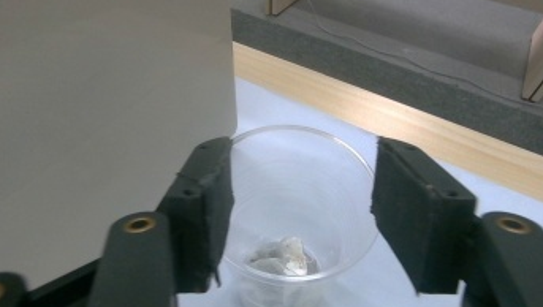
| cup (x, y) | (x=301, y=135) |
